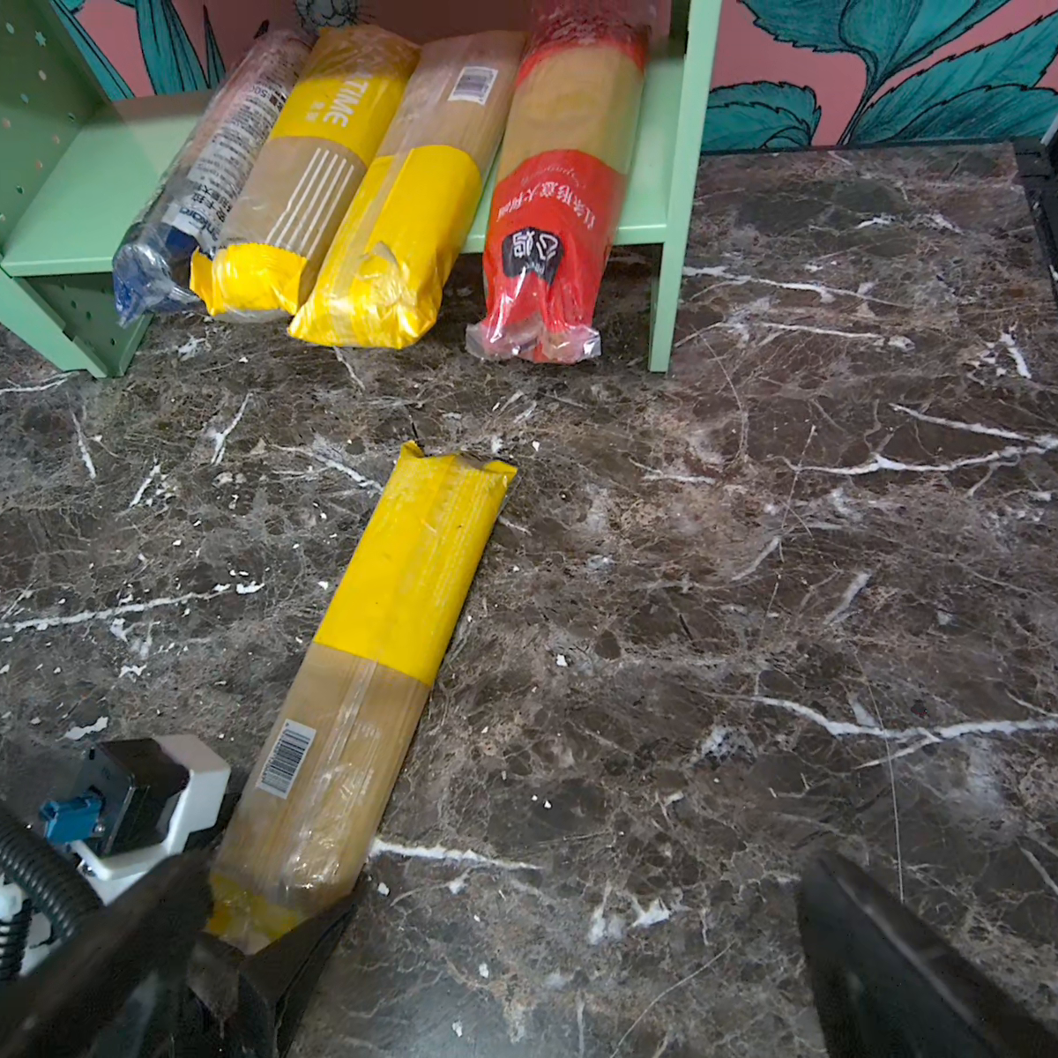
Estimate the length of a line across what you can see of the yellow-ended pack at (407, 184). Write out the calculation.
Real size ≈ 7.2 cm
Edge pixels: (369, 166), (473, 216)
Apparent size = sqrt((473 - 369)^2 + (216 - 166)^2) = 115 px
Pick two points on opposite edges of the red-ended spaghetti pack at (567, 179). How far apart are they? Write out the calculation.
Real size ≈ 7.2 cm
Edge pixels: (499, 168), (624, 189)
Apparent size = sqrt((624 - 499)^2 + (189 - 168)^2) = 127 px
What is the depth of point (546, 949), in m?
0.31
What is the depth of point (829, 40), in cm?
50.7
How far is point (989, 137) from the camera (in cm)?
53.9
